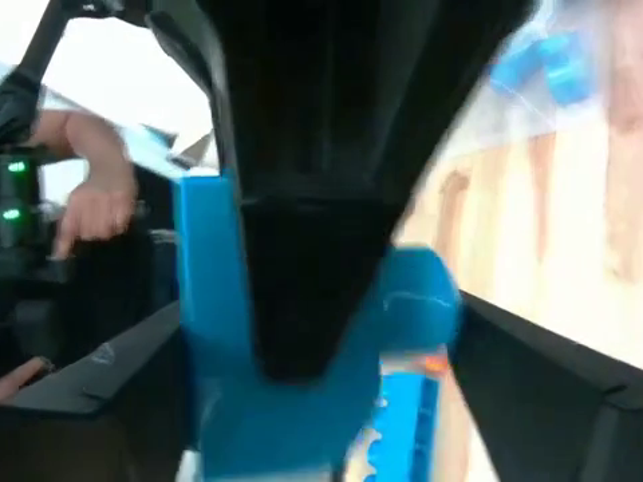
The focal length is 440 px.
- Can you see whether point (231,91) or point (536,293) is farther from the camera?
- point (536,293)
- Tell me the distance between the camera and point (611,27). Roughly is fine.
- 18 in
- Give an estimate of the distance between point (569,453) and point (611,27). Roughly is fine.
- 21 in
- Is point (449,293) or point (452,90) the nearer one?
- point (452,90)
- In the actual world, point (231,91) is how far from point (536,293)? Roughly is fine.
- 16 in
- Say the depth of point (569,453). Roughly is fine.
- 3 in
- How far back from the lens is point (304,101)? Roughly is fine.
- 3 in
